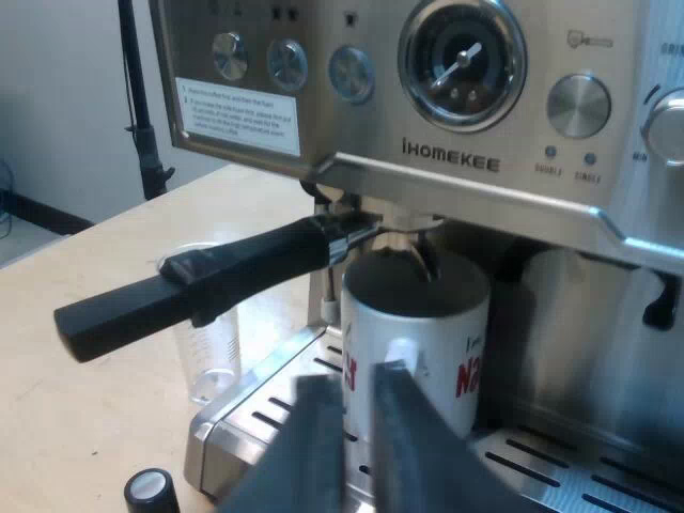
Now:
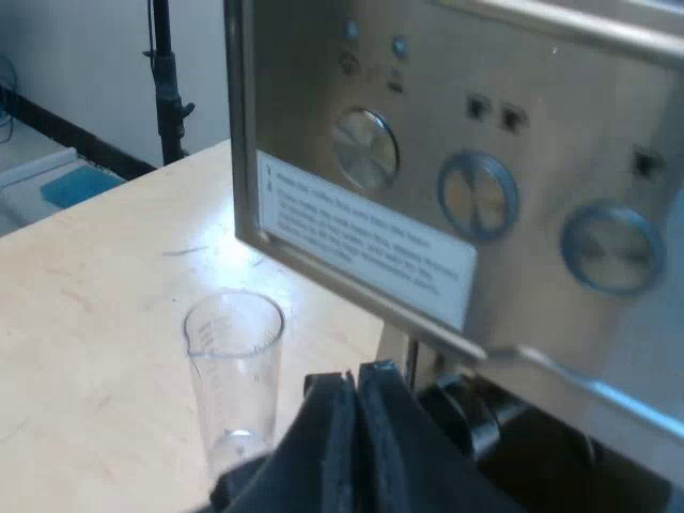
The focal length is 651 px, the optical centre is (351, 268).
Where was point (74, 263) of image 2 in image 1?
[74, 275]
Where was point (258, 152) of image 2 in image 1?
[176, 78]
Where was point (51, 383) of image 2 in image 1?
[61, 354]
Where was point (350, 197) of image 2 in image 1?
[228, 89]
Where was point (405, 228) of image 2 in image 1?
[259, 98]
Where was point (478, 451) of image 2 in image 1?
[336, 255]
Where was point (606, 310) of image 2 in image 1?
[358, 111]
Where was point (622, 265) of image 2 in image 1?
[357, 81]
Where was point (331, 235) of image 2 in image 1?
[224, 120]
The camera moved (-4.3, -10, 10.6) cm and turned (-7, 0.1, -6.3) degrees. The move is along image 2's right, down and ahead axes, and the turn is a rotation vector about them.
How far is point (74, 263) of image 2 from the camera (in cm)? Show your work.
In image 1: (74, 275)
Lens distortion: small
Corrected for the turn = (74, 275) rotated by (7, -0.1, 6.3) degrees = (75, 164)
Parallax in y = 164 - 263 = -99 px
Pixels from centre = 164 - 268 = -104 px
Depth = (focal length × move down - pixels from centre × move ahead) / parallax = (651 × (-10) - (-104) × 10.6) / (-99) = (-6510 - (-1102.4)) / (-99) = -5407.6 / (-99) = 54.6 cm
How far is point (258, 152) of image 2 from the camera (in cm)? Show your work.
In image 1: (176, 78)
Lens distortion: small
Corrected for the turn = (176, 78) rotated by (7, -0.1, 6.3) degrees = (194, -31)
Parallax in y = -31 - 152 = -183 px
Pixels from centre = -31 - 268 = -299 px
Depth = (focal length × move down - pixels from centre × move ahead) / parallax = (651 × (-10) - (-299) × 10.6) / (-183) = (-6510 - (-3169.4)) / (-183) = -3340.6 / (-183) = 18.3 cm
